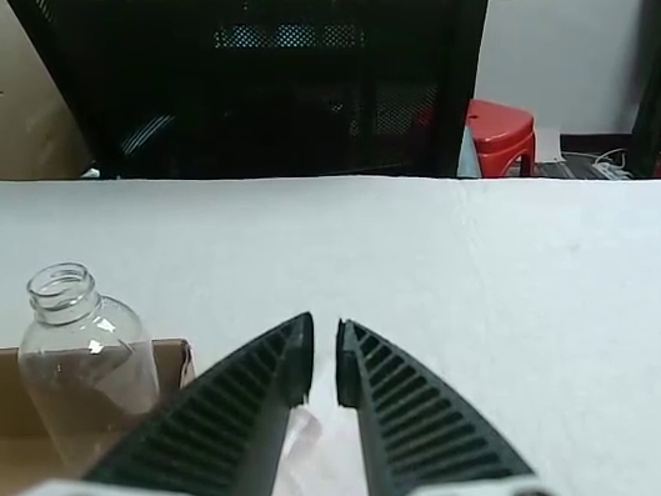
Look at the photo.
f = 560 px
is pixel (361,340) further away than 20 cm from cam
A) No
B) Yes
A) No

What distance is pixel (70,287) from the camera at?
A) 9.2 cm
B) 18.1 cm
B) 18.1 cm

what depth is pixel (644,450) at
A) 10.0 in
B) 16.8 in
A) 10.0 in

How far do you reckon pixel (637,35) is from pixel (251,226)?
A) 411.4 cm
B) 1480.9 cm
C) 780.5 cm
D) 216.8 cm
D) 216.8 cm

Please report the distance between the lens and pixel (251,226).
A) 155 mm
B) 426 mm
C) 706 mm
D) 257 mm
B) 426 mm

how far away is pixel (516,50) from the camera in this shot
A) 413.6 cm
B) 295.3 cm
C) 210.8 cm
C) 210.8 cm

